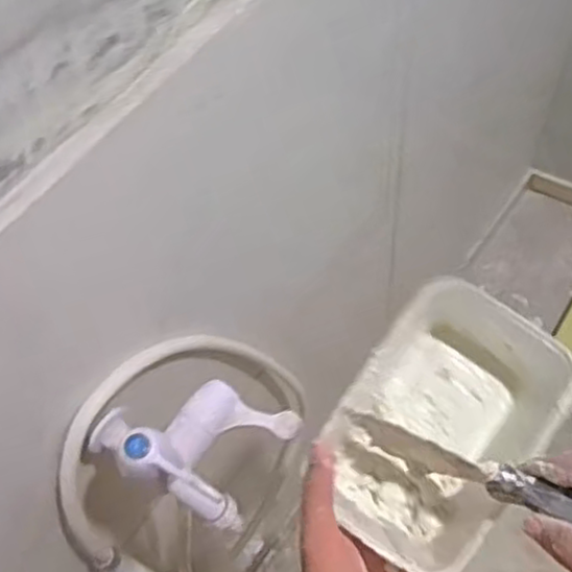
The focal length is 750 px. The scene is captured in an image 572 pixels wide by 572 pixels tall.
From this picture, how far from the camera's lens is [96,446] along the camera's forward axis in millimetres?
583

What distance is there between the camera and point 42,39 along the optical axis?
40.4 cm

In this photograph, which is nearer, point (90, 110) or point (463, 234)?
point (90, 110)

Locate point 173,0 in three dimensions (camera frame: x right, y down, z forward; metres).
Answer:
(-0.069, -0.175, 0.475)

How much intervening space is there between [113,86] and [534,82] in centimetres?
115.6

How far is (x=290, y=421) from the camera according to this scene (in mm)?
601

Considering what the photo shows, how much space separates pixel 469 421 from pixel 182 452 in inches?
8.59

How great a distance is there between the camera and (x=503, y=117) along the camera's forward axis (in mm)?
1465

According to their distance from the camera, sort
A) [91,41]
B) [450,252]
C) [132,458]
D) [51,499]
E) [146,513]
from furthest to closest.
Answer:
1. [450,252]
2. [146,513]
3. [51,499]
4. [132,458]
5. [91,41]

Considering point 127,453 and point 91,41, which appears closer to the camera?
point 91,41

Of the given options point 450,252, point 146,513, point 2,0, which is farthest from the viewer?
point 450,252

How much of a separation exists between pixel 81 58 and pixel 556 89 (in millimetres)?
1224

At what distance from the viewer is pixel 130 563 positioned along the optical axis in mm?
769

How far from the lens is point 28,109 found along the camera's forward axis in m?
0.42

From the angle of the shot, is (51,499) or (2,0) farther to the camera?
(51,499)

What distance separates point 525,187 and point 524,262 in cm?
18.1

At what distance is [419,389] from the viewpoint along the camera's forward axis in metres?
0.55

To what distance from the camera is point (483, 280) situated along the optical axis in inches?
60.33

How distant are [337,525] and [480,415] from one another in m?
0.14

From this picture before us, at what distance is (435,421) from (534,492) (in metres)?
0.13

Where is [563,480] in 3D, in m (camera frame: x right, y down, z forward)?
(0.153, 0.108, 0.407)

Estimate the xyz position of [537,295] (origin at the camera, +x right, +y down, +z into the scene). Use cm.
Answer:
(50.8, 2.1, 150.6)

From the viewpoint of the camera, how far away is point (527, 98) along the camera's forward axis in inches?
57.00
